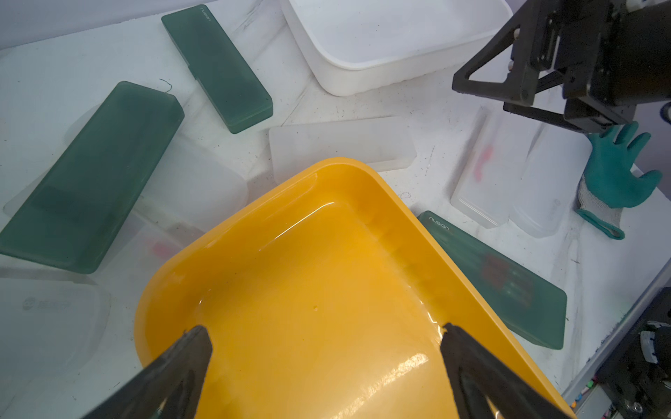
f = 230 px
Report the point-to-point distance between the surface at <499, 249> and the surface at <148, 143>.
462 millimetres
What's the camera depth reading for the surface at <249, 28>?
388 millimetres
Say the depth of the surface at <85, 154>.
241 millimetres
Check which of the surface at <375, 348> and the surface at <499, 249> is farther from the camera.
the surface at <499, 249>
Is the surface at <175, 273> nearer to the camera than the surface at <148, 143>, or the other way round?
the surface at <175, 273>
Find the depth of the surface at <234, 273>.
260 millimetres
